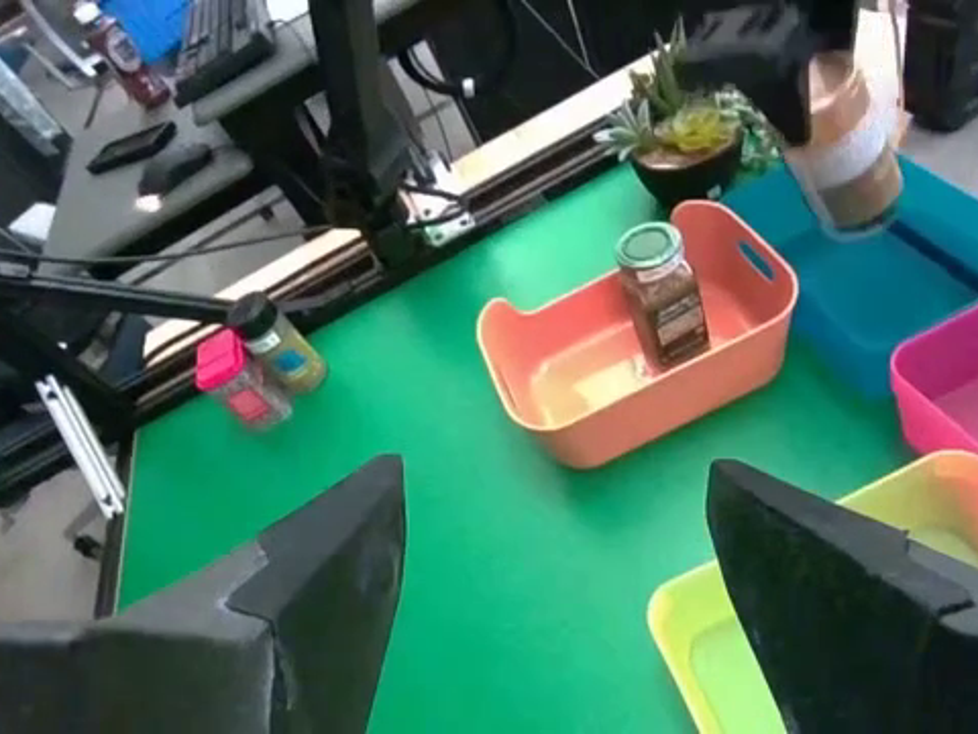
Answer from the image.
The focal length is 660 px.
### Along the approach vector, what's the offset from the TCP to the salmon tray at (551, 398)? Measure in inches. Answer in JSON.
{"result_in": 15.6}

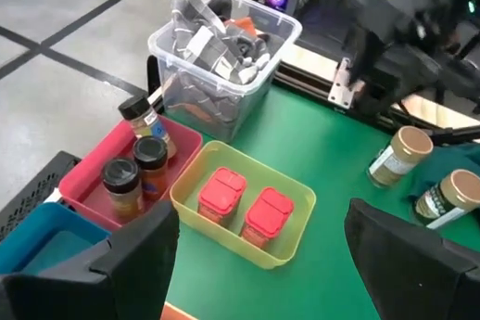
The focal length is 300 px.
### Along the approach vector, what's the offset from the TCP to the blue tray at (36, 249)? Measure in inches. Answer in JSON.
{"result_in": 9.0}

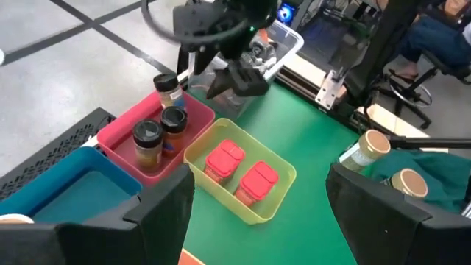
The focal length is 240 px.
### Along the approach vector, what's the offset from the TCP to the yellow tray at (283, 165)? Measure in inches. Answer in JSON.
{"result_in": 12.6}

